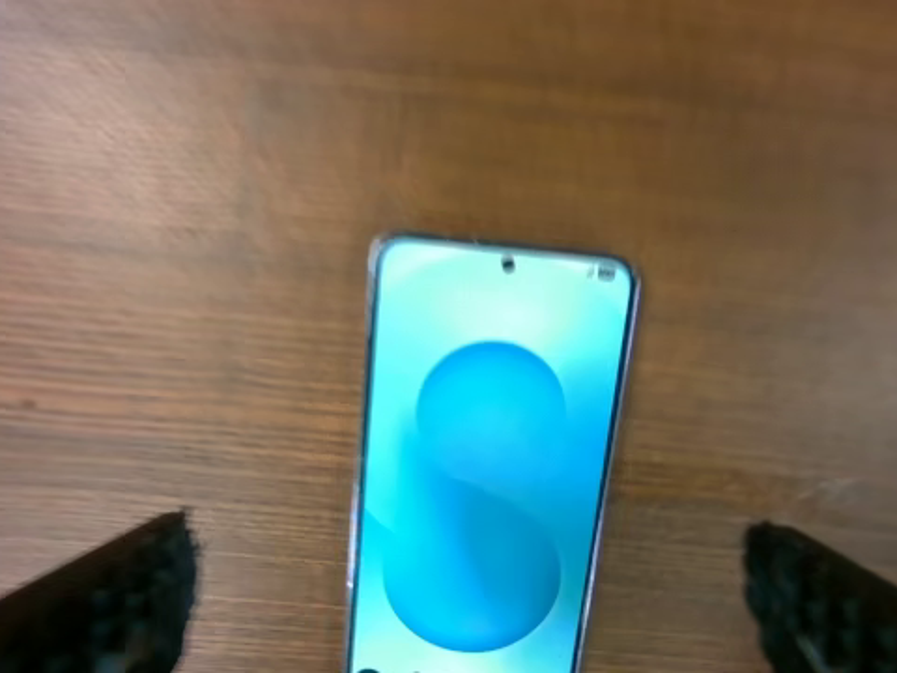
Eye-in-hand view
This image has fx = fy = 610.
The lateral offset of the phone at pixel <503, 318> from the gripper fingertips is 0.6 cm to the right.
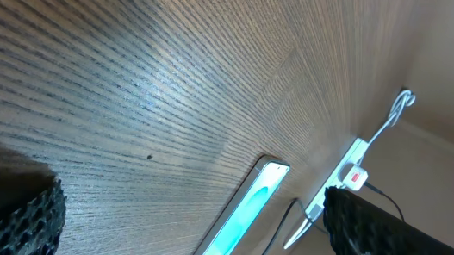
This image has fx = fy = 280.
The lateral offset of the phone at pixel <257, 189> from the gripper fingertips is 5.0 cm to the right.
